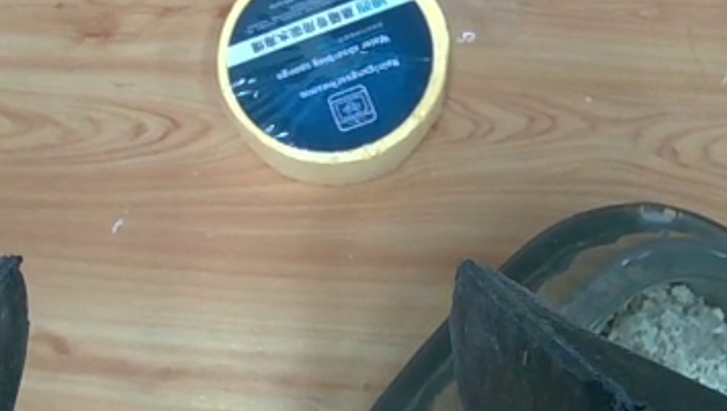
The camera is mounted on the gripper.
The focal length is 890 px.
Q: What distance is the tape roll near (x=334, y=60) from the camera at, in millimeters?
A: 404 millimeters
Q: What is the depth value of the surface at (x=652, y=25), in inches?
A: 17.7 inches
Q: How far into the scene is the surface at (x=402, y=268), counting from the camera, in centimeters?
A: 42.1 centimeters
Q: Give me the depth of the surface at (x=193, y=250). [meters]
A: 0.424 meters
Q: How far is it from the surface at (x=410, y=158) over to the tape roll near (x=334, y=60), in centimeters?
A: 6.4 centimeters
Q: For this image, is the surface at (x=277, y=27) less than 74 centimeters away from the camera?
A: Yes
